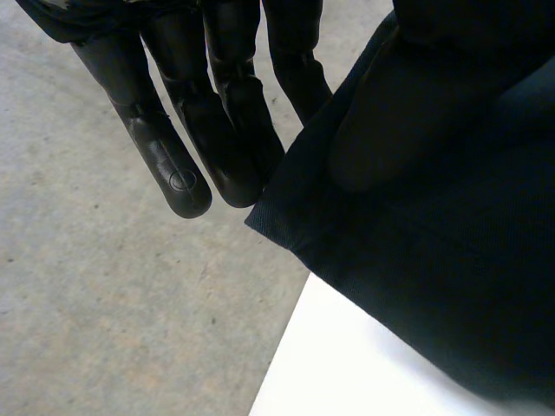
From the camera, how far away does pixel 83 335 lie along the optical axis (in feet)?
1.452

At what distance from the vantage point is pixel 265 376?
1.562 feet

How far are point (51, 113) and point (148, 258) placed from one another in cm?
24.8

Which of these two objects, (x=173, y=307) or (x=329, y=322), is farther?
(x=173, y=307)

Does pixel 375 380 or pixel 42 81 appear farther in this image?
pixel 42 81

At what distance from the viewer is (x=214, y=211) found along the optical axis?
503 millimetres

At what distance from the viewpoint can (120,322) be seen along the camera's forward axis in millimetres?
454

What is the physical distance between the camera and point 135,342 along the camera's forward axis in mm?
454

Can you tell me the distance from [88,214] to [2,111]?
18.4cm

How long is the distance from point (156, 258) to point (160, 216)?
2.37 inches

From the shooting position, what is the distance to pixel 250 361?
479mm

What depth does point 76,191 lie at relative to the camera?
0.468 metres

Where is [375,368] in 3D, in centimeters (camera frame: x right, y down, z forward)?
(6.7, 10.9, 23.3)

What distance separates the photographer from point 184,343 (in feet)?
1.528

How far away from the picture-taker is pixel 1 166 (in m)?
0.453

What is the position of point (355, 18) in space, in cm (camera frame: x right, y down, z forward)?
(13.8, -34.5, 60.5)

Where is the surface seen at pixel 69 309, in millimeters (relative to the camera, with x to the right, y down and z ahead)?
(-274, 130, 444)

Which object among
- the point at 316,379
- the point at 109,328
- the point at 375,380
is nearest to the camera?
the point at 375,380

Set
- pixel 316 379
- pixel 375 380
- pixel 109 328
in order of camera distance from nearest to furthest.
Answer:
pixel 375 380, pixel 316 379, pixel 109 328

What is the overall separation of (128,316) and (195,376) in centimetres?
12.2

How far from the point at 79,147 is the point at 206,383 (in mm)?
374

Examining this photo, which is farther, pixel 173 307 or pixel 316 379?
pixel 173 307

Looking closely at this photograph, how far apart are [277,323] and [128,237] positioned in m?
0.244
